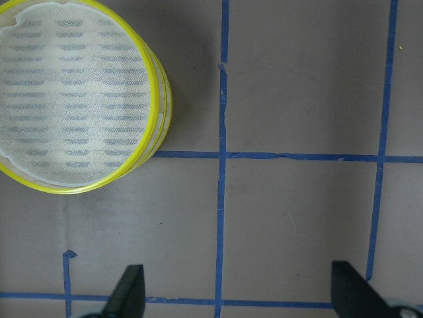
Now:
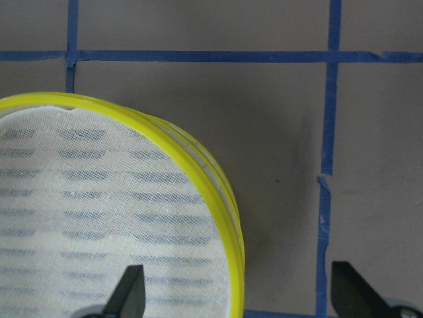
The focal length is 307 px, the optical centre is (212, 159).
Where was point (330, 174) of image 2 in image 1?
[226, 62]
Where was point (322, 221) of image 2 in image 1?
[222, 92]
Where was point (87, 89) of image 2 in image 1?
hidden
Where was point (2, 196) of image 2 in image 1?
[24, 61]
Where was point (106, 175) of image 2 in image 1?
[85, 46]
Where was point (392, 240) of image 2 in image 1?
[263, 102]
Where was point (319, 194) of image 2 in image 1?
[220, 75]
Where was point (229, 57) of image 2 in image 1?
out of view
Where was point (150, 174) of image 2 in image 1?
[110, 45]
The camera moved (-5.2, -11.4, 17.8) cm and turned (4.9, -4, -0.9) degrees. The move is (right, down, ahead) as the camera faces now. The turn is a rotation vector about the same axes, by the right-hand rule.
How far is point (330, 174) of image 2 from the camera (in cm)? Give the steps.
In image 1: (226, 62)
Lens distortion: small
With the camera's turn undone = (226, 62) rotated by (-4.9, 4, 0.9) degrees = (248, 90)
Parallax in y = 90 − 174 = -84 px
Pixels from centre = 90 − 159 = -69 px
Depth = (focal length × move down − pixels from centre × move ahead) ÷ parallax = (307 × (-11.4) − (-69) × 17.8) ÷ (-84) = (-3499.8 − (-1228.2)) ÷ (-84) = -2271.6 ÷ (-84) = 27.0 cm
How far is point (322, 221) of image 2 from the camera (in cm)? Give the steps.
In image 1: (222, 92)
Lens distortion: small
With the camera's turn undone = (222, 92) rotated by (-4.9, 4, 0.9) degrees = (244, 119)
Parallax in y = 119 − 221 = -102 px
Pixels from centre = 119 − 159 = -40 px
Depth = (focal length × move down − pixels from centre × move ahead) ÷ parallax = (307 × (-11.4) − (-40) × 17.8) ÷ (-102) = (-3499.8 − (-712)) ÷ (-102) = -2787.8 ÷ (-102) = 27.3 cm
